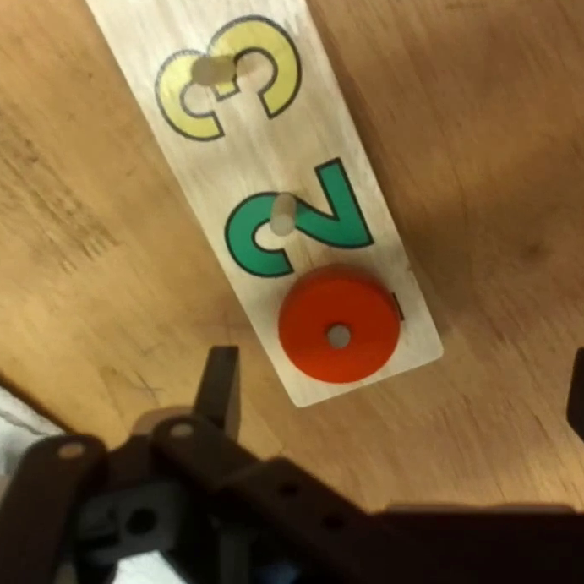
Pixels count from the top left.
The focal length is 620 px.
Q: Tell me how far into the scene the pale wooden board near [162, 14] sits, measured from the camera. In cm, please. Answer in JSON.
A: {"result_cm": 17.5}
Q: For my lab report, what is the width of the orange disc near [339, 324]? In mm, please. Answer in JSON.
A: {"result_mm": 35}
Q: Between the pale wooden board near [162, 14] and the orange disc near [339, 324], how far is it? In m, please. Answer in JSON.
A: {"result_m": 0.101}
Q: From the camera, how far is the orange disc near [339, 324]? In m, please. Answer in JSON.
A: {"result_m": 0.180}
